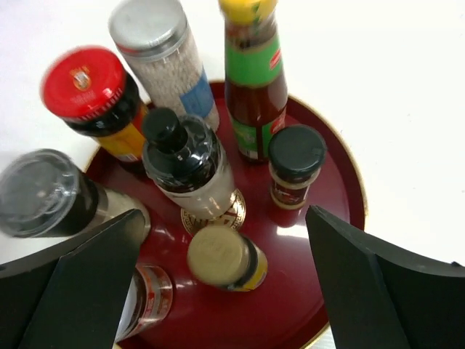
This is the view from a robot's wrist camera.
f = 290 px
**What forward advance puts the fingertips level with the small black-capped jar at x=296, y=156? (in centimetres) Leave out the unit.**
5.5

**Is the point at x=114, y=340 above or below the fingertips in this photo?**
below

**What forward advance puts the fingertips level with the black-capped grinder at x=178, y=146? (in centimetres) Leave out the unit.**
5.8

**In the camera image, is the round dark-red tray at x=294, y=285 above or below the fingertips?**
below

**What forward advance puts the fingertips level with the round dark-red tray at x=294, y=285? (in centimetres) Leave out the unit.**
1.3

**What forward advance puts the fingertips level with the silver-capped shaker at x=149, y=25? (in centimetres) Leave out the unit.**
13.0

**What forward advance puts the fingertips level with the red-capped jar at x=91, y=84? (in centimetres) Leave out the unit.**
10.5

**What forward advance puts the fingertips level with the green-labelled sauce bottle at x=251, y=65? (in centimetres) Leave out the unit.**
9.1

